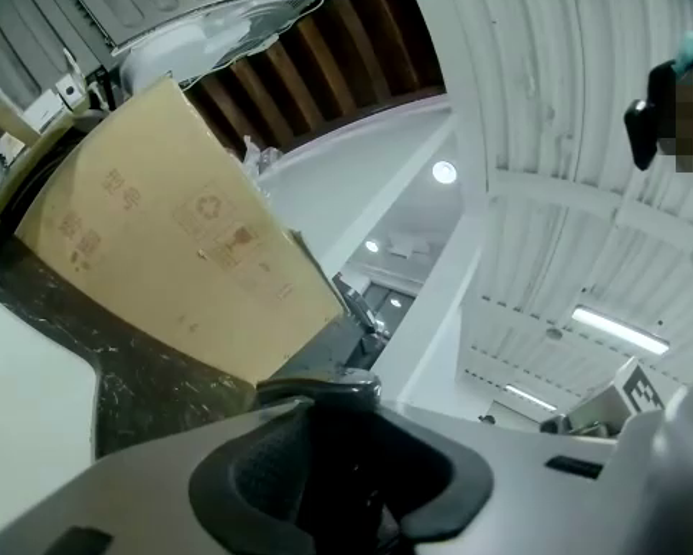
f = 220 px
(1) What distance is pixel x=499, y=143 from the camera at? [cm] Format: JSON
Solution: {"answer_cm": 137.4}
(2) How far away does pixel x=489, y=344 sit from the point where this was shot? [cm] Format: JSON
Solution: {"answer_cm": 351.7}
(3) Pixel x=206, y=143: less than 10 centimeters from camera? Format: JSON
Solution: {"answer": false}
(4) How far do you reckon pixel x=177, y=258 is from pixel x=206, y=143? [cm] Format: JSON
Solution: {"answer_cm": 15.5}
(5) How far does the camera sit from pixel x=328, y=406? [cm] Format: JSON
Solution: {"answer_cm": 9.0}
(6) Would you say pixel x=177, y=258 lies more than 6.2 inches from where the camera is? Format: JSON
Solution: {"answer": true}
